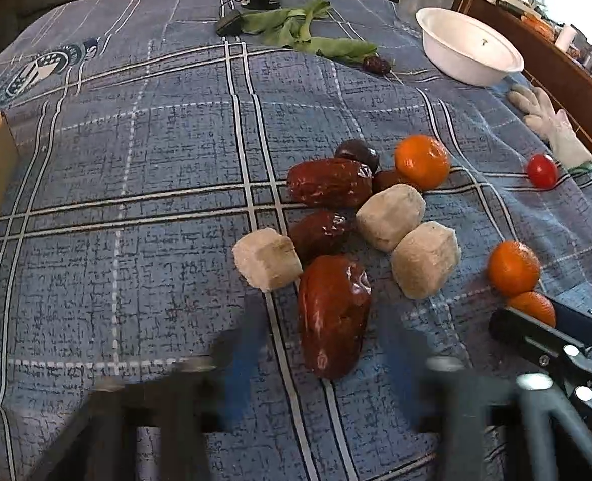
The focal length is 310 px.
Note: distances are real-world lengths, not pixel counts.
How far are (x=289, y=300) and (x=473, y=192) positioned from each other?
14.7 cm

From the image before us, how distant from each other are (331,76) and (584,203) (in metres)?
0.255

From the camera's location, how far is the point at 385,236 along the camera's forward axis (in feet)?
0.457

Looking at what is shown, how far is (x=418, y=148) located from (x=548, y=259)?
12.7 cm

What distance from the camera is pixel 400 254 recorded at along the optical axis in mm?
134

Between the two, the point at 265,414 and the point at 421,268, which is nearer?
the point at 265,414

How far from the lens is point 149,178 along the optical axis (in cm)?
15.8

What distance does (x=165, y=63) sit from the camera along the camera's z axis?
0.218m

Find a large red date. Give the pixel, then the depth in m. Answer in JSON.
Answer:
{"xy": [334, 315], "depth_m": 0.106}

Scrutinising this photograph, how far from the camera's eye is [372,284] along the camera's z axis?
143 mm

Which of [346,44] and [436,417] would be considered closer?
[436,417]

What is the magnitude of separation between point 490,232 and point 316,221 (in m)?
0.119

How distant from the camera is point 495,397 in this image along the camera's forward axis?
5.9cm

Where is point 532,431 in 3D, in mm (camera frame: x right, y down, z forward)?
(52, 45, 45)

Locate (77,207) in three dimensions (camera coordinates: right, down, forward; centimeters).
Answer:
(-12.2, -1.6, 14.1)

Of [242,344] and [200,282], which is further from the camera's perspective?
[200,282]

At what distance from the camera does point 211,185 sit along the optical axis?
0.161m

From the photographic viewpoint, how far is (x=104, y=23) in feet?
0.936
